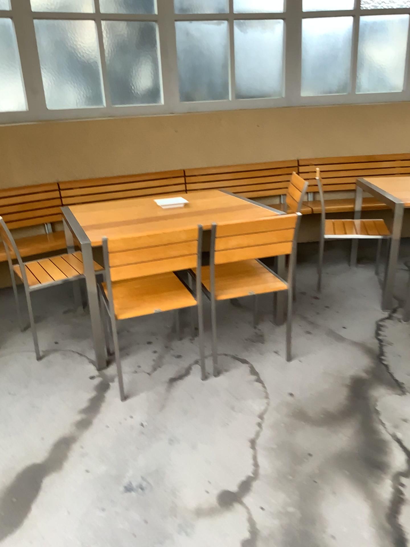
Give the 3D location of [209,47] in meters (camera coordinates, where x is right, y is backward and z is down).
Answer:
(0.05, -3.97, -1.93)

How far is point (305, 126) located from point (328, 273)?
1.43 metres

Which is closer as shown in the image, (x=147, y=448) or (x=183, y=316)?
(x=147, y=448)

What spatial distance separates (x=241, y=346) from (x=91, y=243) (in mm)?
1125

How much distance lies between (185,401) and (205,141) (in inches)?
101

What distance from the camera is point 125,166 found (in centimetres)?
387

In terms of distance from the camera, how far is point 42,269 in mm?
2797

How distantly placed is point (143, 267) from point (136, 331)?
1012 mm

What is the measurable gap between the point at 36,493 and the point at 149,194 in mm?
2669

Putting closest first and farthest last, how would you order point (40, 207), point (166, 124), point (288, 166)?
point (40, 207) < point (166, 124) < point (288, 166)

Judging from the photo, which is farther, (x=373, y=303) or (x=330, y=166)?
(x=330, y=166)

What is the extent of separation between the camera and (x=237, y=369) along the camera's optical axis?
247 cm

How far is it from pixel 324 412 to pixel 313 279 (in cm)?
160

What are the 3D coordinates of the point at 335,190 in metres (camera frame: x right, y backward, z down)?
(1.21, -4.17, -0.71)

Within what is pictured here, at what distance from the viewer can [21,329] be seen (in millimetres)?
3039

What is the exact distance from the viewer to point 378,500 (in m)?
1.64

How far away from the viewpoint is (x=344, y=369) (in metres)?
2.42

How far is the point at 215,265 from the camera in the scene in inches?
99.1

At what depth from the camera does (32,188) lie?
3.54m

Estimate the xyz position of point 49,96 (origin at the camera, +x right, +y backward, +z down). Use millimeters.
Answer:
(-1227, -3590, -1356)

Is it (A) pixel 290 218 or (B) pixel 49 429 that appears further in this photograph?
(A) pixel 290 218

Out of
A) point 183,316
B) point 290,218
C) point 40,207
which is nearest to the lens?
point 290,218

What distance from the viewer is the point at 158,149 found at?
12.9 feet
